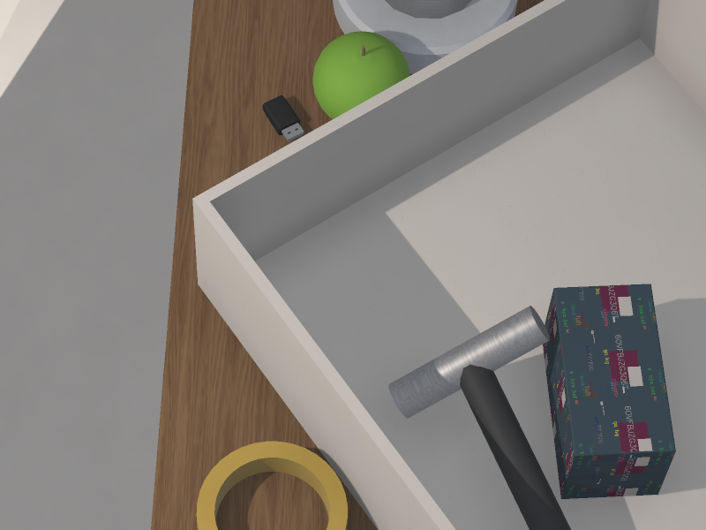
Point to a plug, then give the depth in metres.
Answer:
(283, 117), 1.578 metres

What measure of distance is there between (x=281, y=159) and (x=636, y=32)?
1.109 feet

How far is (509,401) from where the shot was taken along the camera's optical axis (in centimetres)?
148.3

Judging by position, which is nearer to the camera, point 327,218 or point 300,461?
point 300,461

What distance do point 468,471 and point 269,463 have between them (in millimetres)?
135

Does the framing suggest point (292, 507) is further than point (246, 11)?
No

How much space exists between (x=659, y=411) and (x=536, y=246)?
0.191 meters

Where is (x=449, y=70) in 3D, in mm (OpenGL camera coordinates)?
(66, 134, -1479)

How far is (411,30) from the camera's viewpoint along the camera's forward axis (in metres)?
1.589

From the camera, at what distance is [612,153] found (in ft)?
5.190

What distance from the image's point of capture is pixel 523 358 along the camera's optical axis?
1.499 metres

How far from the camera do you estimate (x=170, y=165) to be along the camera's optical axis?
2.404 meters

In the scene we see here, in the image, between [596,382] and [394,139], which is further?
[394,139]

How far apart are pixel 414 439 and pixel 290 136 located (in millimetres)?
254

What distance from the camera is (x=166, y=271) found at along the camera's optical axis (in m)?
2.340

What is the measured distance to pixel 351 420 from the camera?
1357 millimetres

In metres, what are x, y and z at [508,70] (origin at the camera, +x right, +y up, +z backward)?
(0.111, 0.139, -1.536)

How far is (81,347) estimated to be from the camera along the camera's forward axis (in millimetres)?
2293
